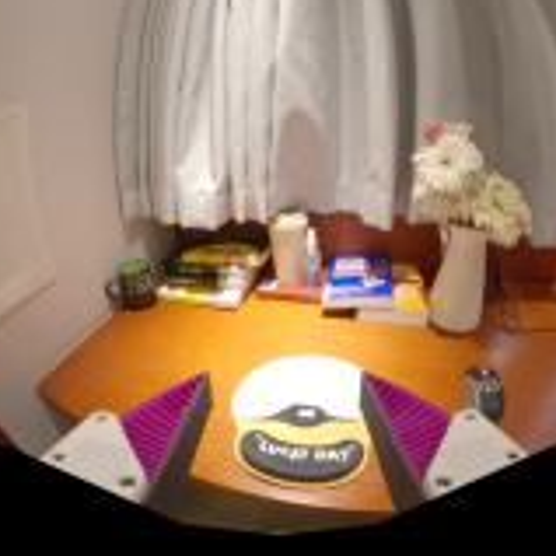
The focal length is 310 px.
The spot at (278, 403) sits 43 cm from the camera.
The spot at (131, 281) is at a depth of 65 cm.
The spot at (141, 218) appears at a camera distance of 74 cm.
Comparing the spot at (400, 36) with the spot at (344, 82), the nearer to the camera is the spot at (400, 36).
